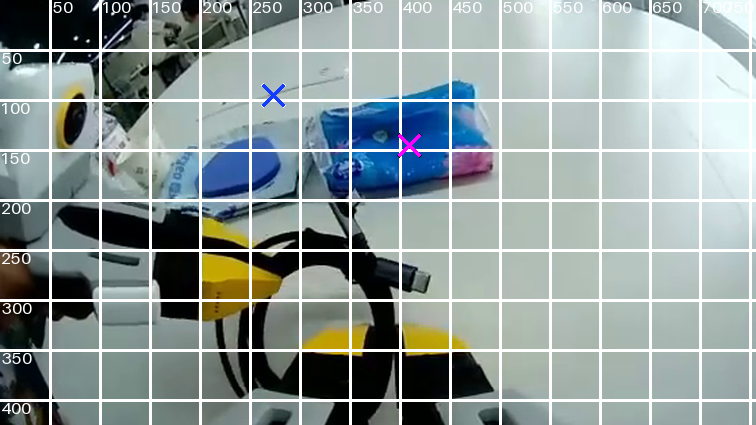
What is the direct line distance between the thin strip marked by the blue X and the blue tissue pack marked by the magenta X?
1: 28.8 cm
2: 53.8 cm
1: 28.8 cm
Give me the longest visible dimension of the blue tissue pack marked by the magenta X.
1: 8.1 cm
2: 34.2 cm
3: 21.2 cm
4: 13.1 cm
4: 13.1 cm
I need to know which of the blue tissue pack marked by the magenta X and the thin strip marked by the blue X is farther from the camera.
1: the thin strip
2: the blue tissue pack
1: the thin strip
